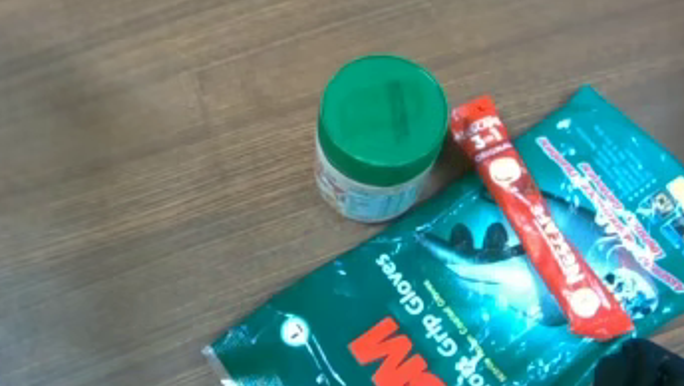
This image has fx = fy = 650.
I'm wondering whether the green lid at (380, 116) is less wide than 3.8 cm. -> No
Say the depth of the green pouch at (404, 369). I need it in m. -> 0.334 m
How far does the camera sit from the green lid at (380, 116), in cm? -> 32.5 cm
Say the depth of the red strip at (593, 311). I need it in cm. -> 34.3 cm
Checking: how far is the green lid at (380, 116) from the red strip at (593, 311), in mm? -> 157 mm
